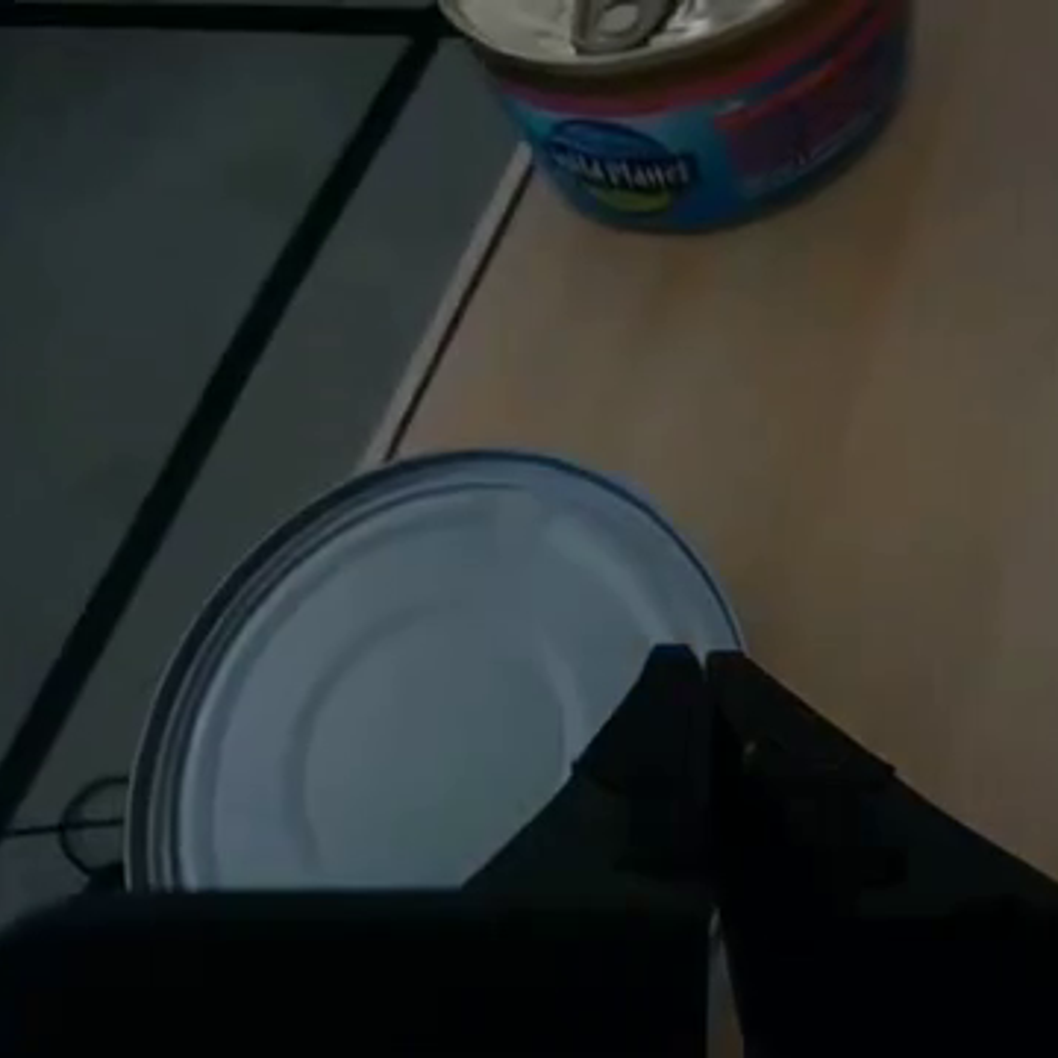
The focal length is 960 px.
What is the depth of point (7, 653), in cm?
127.5
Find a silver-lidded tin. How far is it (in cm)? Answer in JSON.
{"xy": [392, 692], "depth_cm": 13.1}
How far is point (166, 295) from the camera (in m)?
1.456
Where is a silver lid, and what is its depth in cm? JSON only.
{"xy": [642, 601], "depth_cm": 12.7}
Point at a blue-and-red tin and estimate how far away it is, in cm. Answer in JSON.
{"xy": [697, 86], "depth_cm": 14.8}
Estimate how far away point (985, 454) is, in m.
0.144
